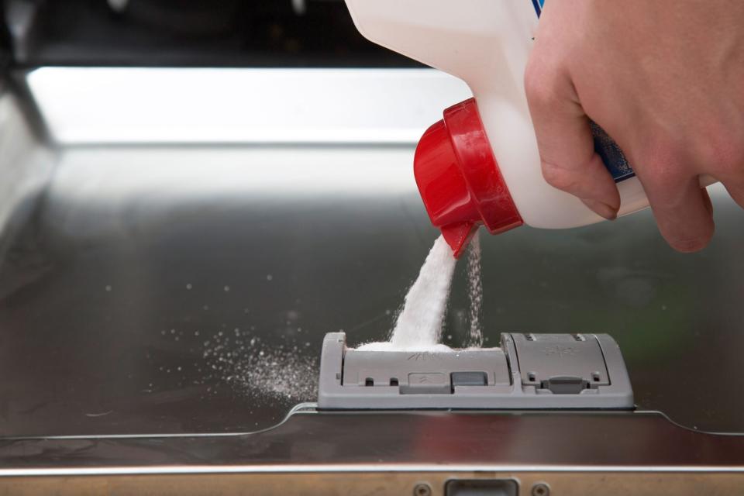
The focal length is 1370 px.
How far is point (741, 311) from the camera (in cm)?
80.5
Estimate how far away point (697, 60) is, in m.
0.616
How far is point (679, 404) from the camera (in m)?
0.719
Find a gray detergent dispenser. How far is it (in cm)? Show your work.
Pixel: (478, 374)
Edge pixels: (320, 379), (627, 372)
Apparent size = sqrt((627 - 320)^2 + (379 - 372)^2) = 307 px
Real size ≈ 16.0 cm
Distance = focal length * real size / apparent size = 1370 * 16.0 / 307 = 71.4 cm
